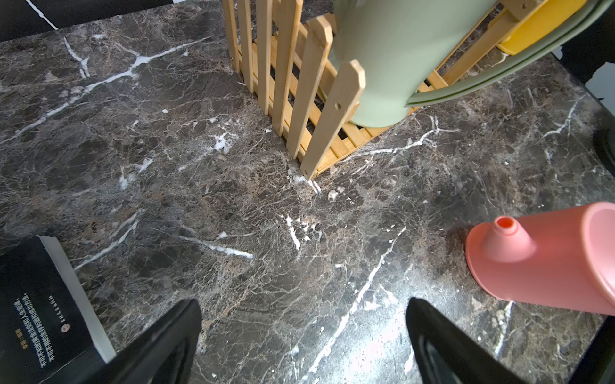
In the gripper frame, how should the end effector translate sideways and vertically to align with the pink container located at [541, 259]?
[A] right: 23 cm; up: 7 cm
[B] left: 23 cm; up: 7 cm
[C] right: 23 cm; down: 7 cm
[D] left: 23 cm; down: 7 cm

[C]

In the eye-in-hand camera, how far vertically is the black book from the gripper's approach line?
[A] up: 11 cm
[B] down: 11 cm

[B]

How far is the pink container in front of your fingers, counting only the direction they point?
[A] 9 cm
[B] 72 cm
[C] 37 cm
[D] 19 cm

[A]

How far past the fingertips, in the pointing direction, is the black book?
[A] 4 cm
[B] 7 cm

[A]

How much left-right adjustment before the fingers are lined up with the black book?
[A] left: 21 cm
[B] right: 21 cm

[A]

